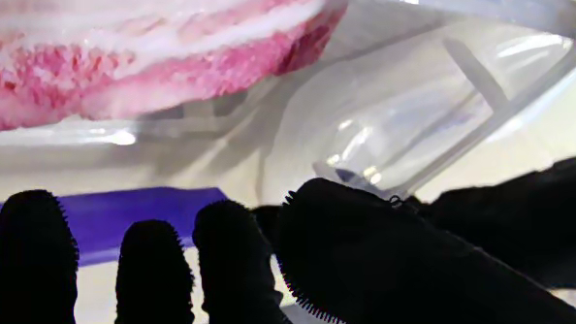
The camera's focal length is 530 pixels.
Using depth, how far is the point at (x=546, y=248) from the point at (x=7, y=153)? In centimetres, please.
about 18.3 centimetres
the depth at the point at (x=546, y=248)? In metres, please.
about 0.180 metres
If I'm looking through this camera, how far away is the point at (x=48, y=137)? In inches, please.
about 7.1 inches
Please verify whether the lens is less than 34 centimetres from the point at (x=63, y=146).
yes
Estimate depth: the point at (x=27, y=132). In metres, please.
about 0.174 metres
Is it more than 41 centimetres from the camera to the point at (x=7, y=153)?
no
